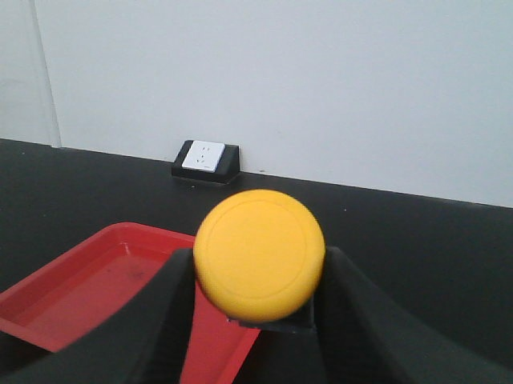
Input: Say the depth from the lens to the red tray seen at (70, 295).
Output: That's 55 cm.
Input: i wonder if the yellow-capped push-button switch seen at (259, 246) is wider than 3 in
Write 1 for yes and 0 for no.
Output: 0
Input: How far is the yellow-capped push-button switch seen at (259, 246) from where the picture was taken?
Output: I'd say 11 cm.
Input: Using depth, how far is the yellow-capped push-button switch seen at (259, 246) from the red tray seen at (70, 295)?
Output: It comes to 53 cm.
